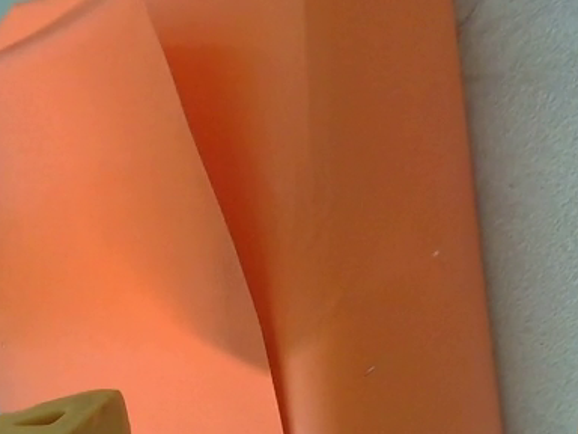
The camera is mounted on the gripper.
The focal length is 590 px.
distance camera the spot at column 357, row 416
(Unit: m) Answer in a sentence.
The spot at column 357, row 416 lies at roughly 0.105 m from the camera.
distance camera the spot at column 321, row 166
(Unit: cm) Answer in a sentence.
Along the camera's viewing axis, the spot at column 321, row 166 is 9.8 cm out.
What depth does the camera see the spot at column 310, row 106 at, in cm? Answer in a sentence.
The spot at column 310, row 106 is at a depth of 9.6 cm.
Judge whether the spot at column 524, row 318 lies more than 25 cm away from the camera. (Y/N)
N
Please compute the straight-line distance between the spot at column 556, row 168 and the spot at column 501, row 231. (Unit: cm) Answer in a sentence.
Measured in 3D, the distance from the spot at column 556, row 168 to the spot at column 501, row 231 is 2.1 cm.
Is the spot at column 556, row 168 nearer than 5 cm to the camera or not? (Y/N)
N
